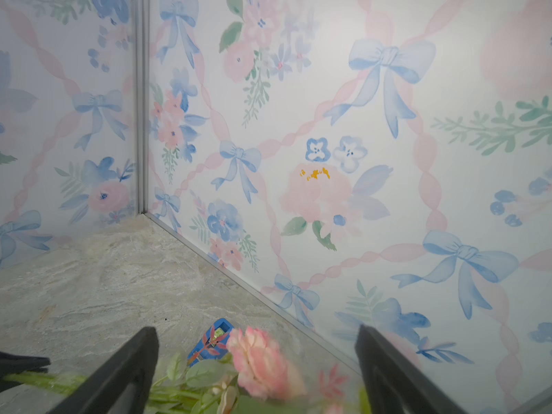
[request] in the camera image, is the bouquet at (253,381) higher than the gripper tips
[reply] No.
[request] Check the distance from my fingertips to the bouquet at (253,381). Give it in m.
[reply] I'd put it at 0.116 metres.
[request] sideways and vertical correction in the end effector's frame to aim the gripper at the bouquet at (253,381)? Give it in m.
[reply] The gripper should go 0.007 metres to the left and 0.108 metres down.
